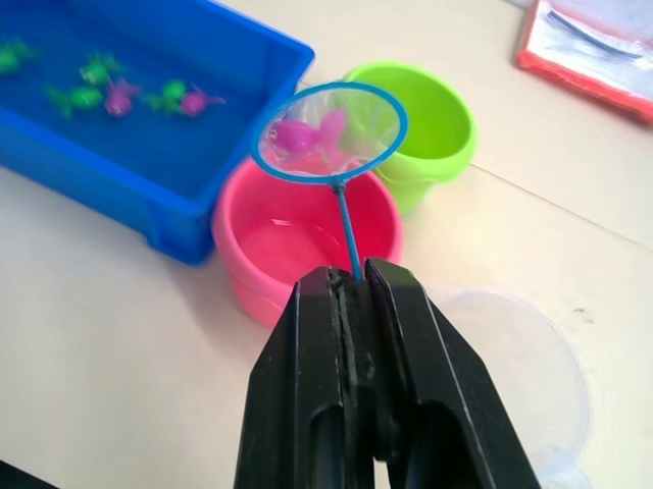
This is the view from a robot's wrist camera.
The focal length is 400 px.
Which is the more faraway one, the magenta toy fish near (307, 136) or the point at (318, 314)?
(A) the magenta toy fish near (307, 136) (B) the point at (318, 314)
A
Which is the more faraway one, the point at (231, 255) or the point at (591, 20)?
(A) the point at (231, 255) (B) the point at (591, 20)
B
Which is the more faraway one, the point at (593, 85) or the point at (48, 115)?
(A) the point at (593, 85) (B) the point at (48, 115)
A
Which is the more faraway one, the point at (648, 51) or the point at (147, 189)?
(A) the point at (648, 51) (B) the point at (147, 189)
A
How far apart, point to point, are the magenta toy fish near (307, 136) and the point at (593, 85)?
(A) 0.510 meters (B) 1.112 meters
A
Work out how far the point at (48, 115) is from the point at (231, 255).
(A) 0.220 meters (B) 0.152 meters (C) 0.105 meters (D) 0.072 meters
A
